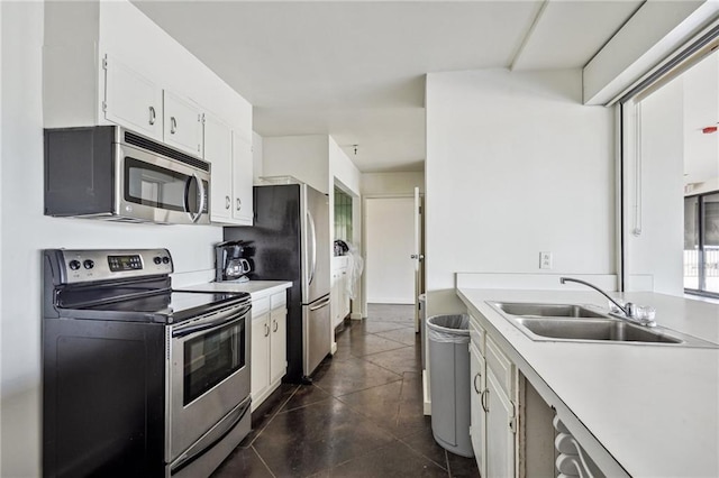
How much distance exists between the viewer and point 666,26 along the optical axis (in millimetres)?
1630

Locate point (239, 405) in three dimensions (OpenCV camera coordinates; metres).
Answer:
(-0.71, 0.99, 2.11)

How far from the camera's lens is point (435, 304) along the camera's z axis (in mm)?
2557

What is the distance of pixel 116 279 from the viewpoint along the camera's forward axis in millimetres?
1857

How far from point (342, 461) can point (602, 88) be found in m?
2.70

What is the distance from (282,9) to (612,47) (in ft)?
6.17

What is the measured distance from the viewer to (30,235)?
1554 millimetres

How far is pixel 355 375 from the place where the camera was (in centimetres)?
333

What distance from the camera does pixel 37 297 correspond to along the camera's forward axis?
158 cm

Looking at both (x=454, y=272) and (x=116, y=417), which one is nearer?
(x=116, y=417)

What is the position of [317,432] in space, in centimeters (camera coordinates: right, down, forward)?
(-27, 126, 233)

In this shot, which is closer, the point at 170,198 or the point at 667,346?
the point at 667,346

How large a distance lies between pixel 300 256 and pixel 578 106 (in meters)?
2.36

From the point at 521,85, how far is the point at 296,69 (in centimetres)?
159

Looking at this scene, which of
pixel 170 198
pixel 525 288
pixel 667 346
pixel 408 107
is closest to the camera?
pixel 667 346

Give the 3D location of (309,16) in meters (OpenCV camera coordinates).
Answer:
(-0.27, -1.21, 1.93)

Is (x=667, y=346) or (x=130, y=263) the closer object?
(x=667, y=346)

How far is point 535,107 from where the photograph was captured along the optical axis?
2480 millimetres

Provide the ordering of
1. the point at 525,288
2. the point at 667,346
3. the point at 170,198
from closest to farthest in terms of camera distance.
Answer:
the point at 667,346, the point at 170,198, the point at 525,288

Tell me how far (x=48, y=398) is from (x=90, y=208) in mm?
885

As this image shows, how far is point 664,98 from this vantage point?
7.17 feet

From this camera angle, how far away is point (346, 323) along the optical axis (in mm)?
5387

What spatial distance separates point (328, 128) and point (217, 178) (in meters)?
1.67
